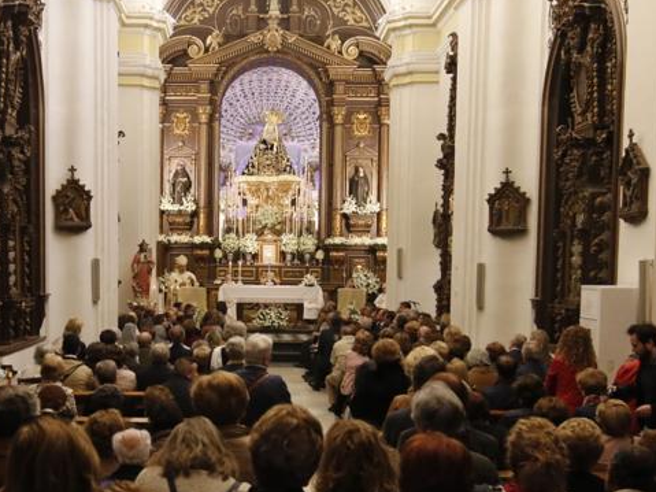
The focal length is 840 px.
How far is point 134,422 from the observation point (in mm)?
5683

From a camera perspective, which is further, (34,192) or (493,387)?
(34,192)

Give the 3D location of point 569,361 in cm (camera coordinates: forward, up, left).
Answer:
(715, -94, -194)

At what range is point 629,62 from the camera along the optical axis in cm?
1024

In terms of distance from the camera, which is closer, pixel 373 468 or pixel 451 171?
pixel 373 468

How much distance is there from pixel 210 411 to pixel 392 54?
19.4 metres

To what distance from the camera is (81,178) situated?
13.4m

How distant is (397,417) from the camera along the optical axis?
525 centimetres

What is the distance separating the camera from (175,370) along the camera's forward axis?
7.61m

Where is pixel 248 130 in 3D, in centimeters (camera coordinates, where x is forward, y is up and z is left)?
(2724, 375, 261)

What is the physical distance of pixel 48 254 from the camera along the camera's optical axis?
12.8m

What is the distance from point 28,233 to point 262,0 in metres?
15.6

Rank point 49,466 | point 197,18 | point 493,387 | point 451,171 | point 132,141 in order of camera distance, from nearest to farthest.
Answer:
point 49,466 → point 493,387 → point 451,171 → point 132,141 → point 197,18

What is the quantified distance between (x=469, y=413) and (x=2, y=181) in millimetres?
8095

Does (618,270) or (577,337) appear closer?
(577,337)

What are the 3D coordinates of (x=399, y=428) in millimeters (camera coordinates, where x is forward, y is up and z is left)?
(5198, -1115, -426)

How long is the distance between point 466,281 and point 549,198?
2.57 m

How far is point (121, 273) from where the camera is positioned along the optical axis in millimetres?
21046

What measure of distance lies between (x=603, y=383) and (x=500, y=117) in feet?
26.9

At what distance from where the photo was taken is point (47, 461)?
8.05ft

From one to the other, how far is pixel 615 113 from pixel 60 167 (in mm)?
8067

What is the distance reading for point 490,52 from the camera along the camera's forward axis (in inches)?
554

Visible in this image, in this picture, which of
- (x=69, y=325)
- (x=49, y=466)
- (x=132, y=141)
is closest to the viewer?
(x=49, y=466)
